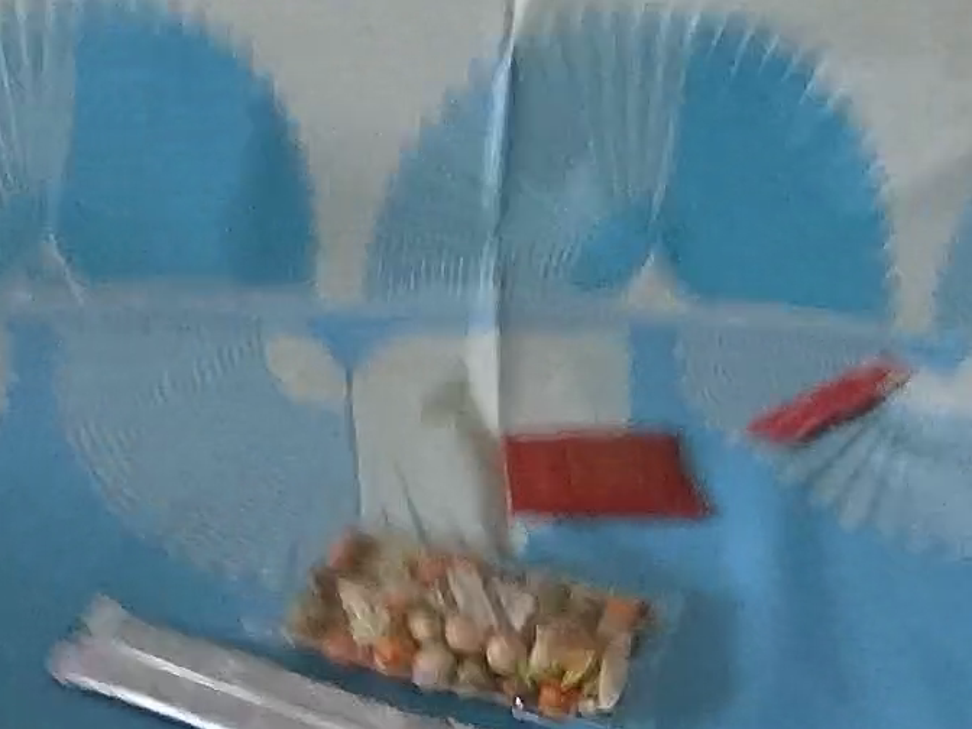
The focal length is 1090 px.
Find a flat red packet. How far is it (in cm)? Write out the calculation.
Location: (602, 475)
Edge pixels: (505, 475), (693, 475)
Size in pixels = 693 - 505 = 188 px
True size ≈ 8.1 cm
Distance = focal length * true size / size in pixels = 1090 * 8.1 / 188 = 47.0 cm
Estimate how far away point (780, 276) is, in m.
0.542
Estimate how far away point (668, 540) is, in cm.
43.4
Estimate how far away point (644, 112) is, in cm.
50.4
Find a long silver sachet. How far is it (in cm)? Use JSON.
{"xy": [274, 710], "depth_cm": 35.1}
